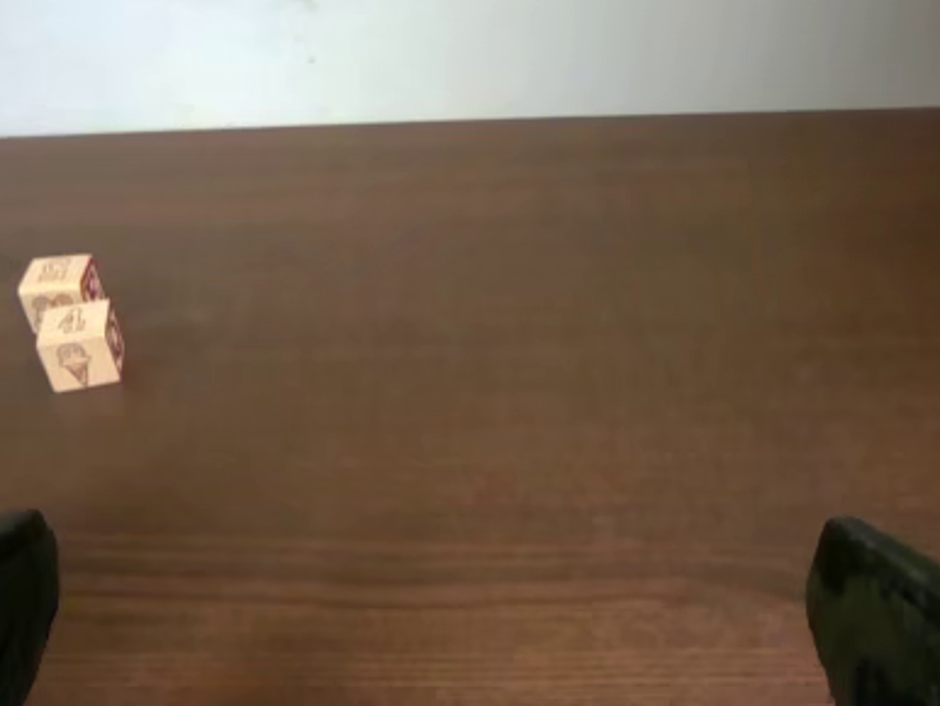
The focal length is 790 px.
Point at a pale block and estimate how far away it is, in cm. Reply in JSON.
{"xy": [81, 349], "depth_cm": 36.1}
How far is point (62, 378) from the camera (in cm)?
37.0
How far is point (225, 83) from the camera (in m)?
0.608
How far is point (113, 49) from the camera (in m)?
0.592
